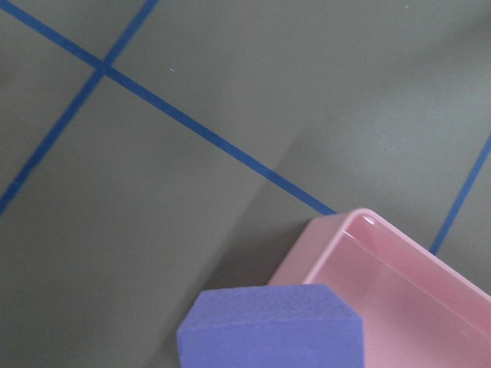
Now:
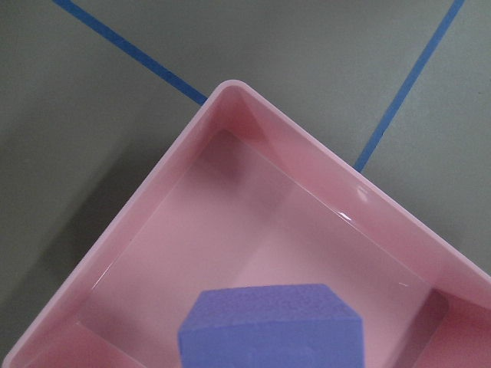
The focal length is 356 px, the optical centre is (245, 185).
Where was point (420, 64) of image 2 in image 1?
[490, 145]
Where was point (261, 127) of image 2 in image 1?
[373, 234]
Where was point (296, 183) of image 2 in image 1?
[387, 265]
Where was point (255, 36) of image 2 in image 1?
[344, 131]
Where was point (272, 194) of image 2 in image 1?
[366, 277]
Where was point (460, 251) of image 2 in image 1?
out of view
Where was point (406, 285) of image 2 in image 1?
[486, 350]
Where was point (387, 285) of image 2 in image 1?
[469, 351]
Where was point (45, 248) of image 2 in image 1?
[170, 342]
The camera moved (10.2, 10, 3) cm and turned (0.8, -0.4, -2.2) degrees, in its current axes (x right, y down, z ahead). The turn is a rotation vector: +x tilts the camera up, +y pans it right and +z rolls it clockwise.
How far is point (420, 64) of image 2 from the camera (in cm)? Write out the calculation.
Same point in image 1: (490, 145)
Lens distortion: small
With the camera's turn undone = (490, 145) rotated by (-0.8, 0.4, 2.2) degrees = (495, 159)
Shift in y = 159 - 64 = 95 px
Pixels from centre = 159 - 185 = -26 px
Depth = (focal length * move down - pixels from centre * move ahead) / shift = (356 * 10 - (-26) * 3) / 95 = (3560 - (-78)) / 95 = 3638 / 95 = 38.3 cm
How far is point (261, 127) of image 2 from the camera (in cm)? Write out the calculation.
Same point in image 1: (373, 234)
Lens distortion: small
With the camera's turn undone = (373, 234) rotated by (-0.8, 0.4, 2.2) degrees = (374, 244)
Shift in y = 244 - 127 = 117 px
Pixels from centre = 244 - 185 = 59 px
Depth = (focal length * move down - pixels from centre * move ahead) / shift = (356 * 10 - 59 * 3) / 117 = (3560 - 177) / 117 = 3383 / 117 = 28.9 cm
